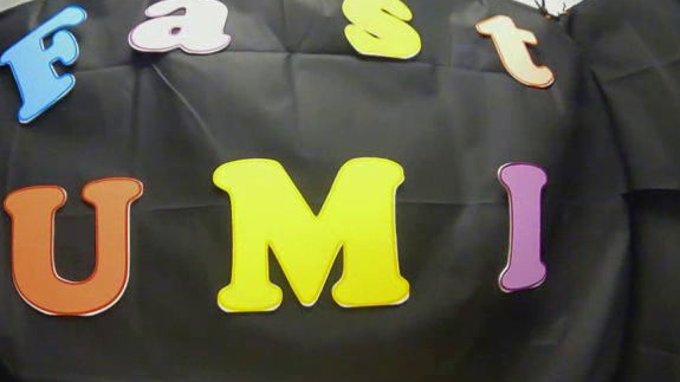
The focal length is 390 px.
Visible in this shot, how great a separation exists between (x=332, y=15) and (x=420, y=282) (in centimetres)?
68.0

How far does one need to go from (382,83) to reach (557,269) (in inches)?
22.44

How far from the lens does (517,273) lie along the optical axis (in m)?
0.704

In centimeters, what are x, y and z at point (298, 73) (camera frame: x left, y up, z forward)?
(7.0, 27.5, 74.4)

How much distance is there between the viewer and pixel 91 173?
23.75 inches

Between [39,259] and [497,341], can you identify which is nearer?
[39,259]

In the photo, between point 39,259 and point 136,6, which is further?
point 136,6

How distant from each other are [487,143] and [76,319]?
2.984 feet

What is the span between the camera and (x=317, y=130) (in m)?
0.705

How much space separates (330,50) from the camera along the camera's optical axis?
780mm

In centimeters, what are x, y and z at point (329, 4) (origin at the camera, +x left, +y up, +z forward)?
(-0.9, 51.8, 81.7)

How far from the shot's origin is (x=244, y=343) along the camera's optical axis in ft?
1.909

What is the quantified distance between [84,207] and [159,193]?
15.2 centimetres

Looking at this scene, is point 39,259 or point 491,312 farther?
point 491,312

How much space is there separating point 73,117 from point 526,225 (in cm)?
94.7

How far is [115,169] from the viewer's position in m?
0.615

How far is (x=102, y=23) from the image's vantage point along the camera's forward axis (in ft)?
2.263

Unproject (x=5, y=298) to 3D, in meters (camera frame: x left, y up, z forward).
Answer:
(0.640, -0.200, 0.490)

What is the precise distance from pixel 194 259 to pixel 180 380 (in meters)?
0.253

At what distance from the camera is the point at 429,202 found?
2.321ft

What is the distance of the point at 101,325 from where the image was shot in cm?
53.2
